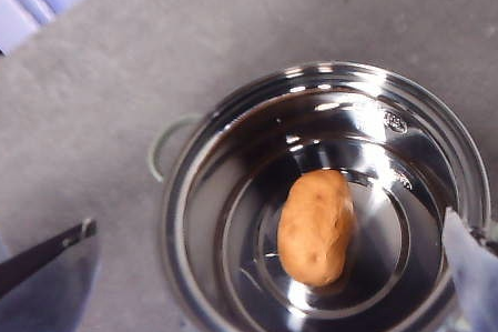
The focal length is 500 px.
1. Width of the potato near [316, 222] please.
Roughly 55 millimetres
2. The potato near [316, 222] length?
Roughly 89 millimetres
